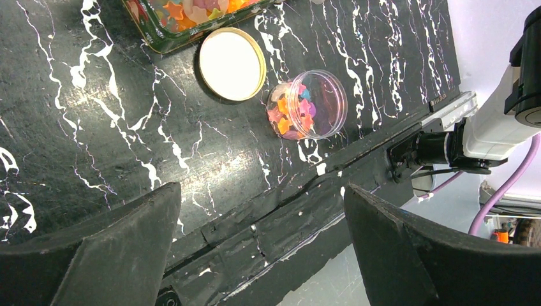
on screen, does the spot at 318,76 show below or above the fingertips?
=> above
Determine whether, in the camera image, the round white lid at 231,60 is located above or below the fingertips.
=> above
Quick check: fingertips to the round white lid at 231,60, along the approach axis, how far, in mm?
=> 215 mm
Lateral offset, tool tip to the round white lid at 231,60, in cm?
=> left by 3.8 cm
